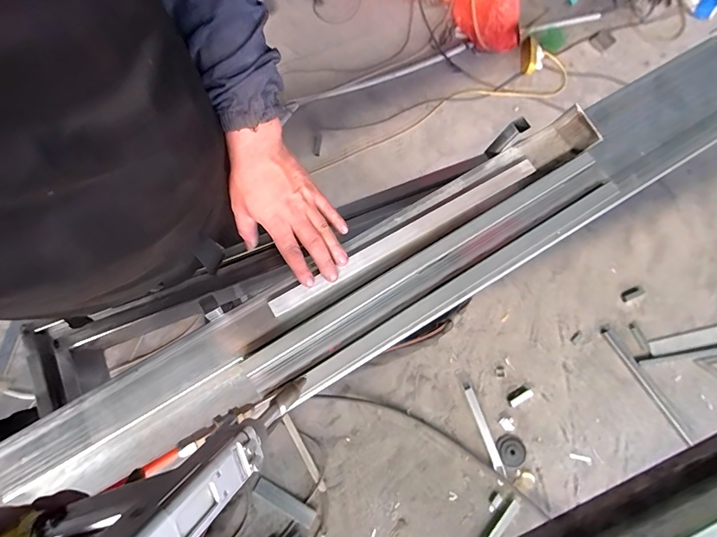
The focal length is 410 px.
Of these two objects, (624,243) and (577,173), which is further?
(624,243)

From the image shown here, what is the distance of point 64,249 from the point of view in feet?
0.84

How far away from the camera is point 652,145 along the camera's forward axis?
0.65m

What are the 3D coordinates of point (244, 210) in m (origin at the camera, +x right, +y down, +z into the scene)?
(-0.137, -0.069, 0.474)

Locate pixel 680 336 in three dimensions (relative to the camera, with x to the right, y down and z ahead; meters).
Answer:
(1.049, 0.224, 1.456)

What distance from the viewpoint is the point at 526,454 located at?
1.33m

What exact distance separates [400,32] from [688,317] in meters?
1.47

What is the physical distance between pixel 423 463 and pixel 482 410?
24.8 cm

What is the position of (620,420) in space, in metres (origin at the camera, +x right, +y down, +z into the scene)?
(0.817, 0.478, 1.376)

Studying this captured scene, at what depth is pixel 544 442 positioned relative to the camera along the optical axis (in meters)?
1.35

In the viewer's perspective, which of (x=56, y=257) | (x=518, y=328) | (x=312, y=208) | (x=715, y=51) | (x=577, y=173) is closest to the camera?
(x=56, y=257)

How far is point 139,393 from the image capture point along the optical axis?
46.0 centimetres

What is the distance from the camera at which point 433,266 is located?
1.775 feet

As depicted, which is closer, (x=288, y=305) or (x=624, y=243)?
(x=288, y=305)

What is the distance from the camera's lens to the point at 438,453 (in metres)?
1.31

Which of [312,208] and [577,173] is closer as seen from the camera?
[312,208]

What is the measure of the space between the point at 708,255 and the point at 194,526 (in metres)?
1.87

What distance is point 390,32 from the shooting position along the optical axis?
5.476 ft

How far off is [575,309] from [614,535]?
94.0 cm

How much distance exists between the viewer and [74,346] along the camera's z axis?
20.74 inches

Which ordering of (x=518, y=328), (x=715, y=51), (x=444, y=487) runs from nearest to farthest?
(x=715, y=51) → (x=444, y=487) → (x=518, y=328)

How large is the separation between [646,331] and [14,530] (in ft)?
5.53

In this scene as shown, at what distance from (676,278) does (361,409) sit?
1.18 metres
